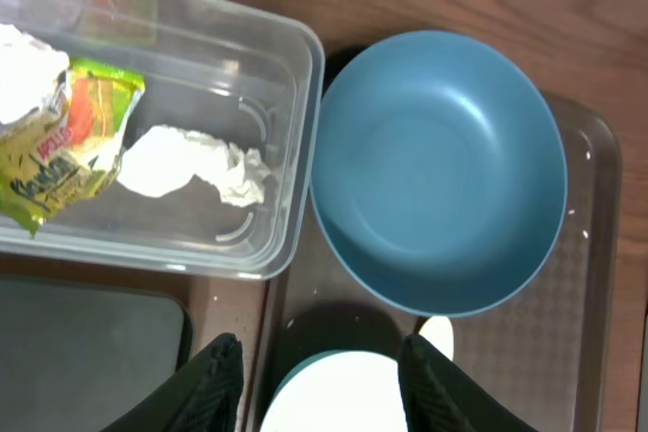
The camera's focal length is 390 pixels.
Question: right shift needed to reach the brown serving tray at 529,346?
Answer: yes

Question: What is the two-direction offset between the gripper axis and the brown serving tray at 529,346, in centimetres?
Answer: right 18.5 centimetres, down 17.8 centimetres

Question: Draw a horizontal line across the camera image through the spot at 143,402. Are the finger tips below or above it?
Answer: above

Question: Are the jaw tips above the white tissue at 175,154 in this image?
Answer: no

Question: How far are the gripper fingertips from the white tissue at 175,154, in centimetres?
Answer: 19.3 centimetres

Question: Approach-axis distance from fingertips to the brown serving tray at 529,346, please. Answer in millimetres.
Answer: 183 millimetres

